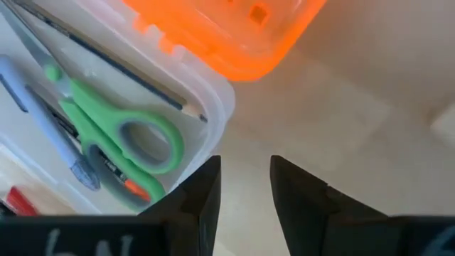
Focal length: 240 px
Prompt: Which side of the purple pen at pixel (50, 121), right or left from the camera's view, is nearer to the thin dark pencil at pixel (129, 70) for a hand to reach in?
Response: Right

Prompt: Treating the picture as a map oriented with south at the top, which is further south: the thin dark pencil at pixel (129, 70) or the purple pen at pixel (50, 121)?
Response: The thin dark pencil

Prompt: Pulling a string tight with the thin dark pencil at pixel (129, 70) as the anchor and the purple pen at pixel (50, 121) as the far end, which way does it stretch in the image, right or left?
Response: Left

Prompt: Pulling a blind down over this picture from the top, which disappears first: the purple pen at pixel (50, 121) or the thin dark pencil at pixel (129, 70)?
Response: The thin dark pencil

